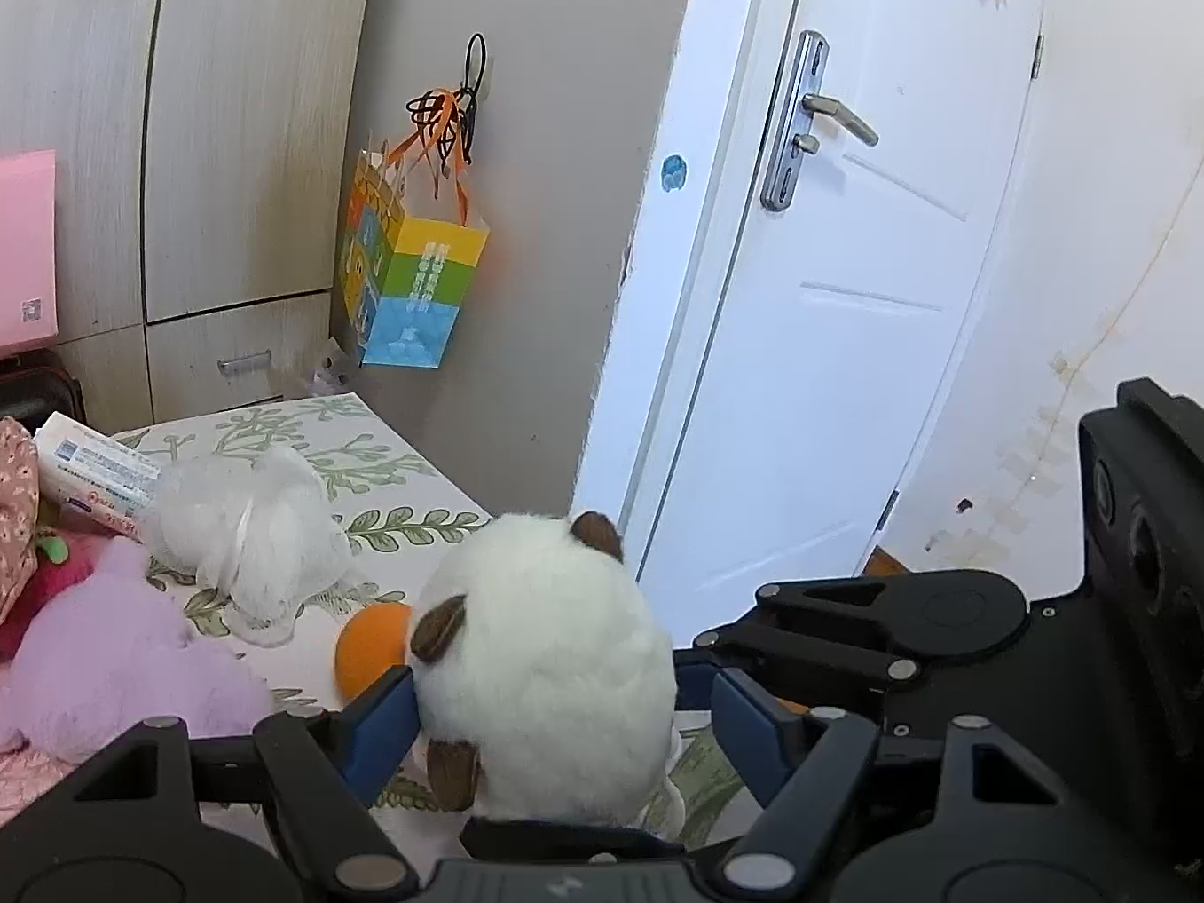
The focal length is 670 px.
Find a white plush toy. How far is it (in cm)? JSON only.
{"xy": [540, 657], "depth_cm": 14.4}
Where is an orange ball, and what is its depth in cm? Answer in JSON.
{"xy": [373, 641], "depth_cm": 20.5}
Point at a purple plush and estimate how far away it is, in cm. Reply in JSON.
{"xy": [111, 653], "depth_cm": 17.4}
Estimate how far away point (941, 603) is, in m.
0.16
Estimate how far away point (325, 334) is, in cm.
111.6
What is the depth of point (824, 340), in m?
0.85
